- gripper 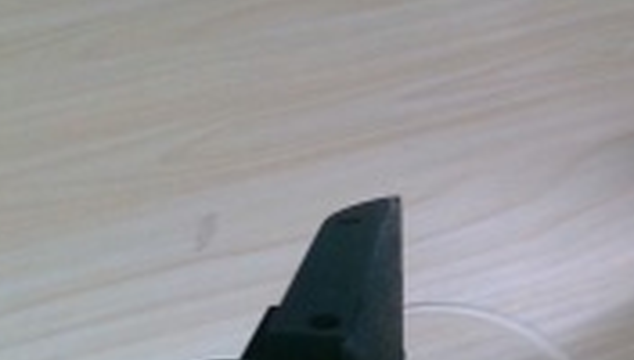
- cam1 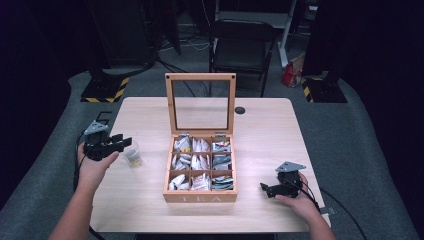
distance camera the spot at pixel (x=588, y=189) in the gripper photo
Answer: About 0.300 metres
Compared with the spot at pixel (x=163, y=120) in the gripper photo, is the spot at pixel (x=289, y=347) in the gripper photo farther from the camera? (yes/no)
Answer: No
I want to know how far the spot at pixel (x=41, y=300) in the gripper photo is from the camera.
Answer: About 0.285 metres
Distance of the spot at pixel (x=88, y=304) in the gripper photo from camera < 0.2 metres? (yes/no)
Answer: No
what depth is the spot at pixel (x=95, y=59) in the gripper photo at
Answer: About 0.363 metres
